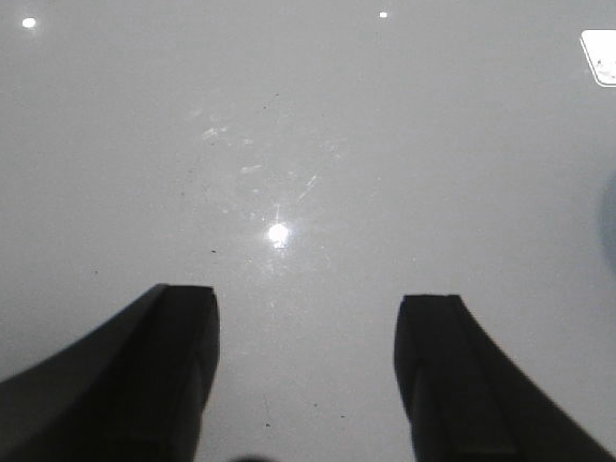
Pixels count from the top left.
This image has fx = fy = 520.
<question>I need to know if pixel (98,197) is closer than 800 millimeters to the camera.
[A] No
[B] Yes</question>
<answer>B</answer>
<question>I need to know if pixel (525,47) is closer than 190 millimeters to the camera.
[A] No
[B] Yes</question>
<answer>A</answer>
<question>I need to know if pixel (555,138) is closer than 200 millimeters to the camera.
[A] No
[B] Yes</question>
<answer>A</answer>
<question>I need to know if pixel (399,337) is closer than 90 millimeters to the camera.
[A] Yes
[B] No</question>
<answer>B</answer>
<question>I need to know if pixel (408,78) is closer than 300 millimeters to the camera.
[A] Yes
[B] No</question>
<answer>B</answer>
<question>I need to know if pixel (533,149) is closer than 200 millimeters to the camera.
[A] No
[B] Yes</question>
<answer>A</answer>
